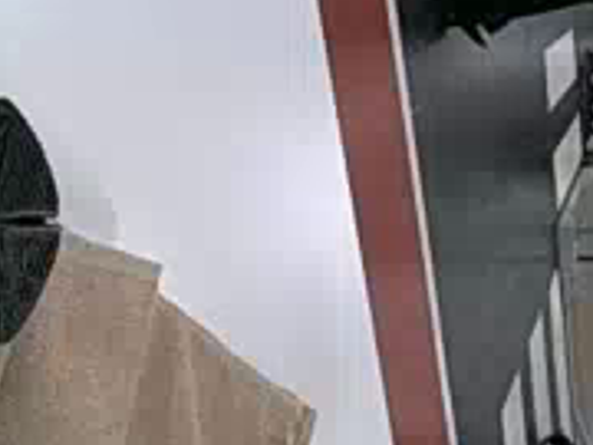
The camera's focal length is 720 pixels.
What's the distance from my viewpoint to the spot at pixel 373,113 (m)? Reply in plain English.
The camera sees the spot at pixel 373,113 at a depth of 2.848 m.
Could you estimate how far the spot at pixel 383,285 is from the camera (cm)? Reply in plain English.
Measured from the camera, the spot at pixel 383,285 is 290.2 cm away.
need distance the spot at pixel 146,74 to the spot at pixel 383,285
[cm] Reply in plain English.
From the spot at pixel 146,74 to the spot at pixel 383,285 it is 251.9 cm.
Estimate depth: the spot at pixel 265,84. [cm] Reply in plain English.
The spot at pixel 265,84 appears at a camera distance of 56.2 cm.
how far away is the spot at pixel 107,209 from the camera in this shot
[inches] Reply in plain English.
The spot at pixel 107,209 appears at a camera distance of 16.4 in.
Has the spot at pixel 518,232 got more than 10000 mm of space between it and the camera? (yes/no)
no
